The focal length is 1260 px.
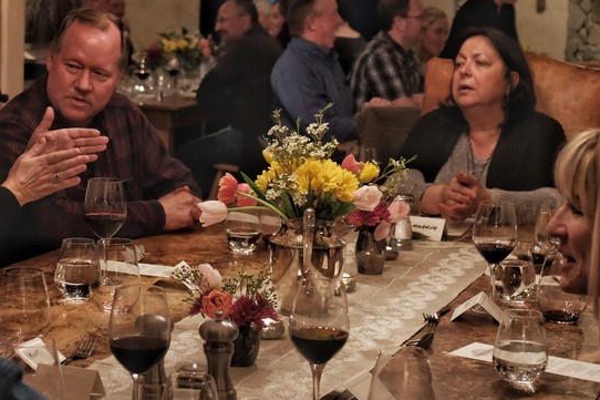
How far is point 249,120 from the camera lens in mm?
6317

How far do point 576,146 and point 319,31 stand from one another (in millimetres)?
4210

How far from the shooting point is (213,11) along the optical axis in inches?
382

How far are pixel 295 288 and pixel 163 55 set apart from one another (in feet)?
17.1

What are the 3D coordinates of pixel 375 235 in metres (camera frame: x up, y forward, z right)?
(-0.08, 2.84, 0.17)

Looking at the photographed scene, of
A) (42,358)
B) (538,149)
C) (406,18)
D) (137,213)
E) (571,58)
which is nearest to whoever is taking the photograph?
(42,358)

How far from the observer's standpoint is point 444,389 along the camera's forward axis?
2.06m

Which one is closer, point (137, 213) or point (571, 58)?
point (137, 213)

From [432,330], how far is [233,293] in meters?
0.48

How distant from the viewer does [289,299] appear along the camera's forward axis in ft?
8.02

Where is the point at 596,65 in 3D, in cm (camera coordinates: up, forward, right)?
(51, 488, 113)

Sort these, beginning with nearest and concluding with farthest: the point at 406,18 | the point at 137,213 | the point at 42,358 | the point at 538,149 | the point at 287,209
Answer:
the point at 42,358 → the point at 287,209 → the point at 137,213 → the point at 538,149 → the point at 406,18

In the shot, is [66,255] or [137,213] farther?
[137,213]

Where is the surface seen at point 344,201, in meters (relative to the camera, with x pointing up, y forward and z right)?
(0.00, 2.50, 0.09)

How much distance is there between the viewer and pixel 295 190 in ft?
8.16

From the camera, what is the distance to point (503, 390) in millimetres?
2075

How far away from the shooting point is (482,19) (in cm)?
825

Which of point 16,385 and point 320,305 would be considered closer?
point 16,385

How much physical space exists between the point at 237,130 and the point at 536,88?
6.72 ft

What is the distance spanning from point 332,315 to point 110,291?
2.10ft

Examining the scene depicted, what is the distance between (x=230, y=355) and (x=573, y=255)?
20.5 inches

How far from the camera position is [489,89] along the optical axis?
4029mm

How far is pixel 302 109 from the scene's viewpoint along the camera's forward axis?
5898 mm
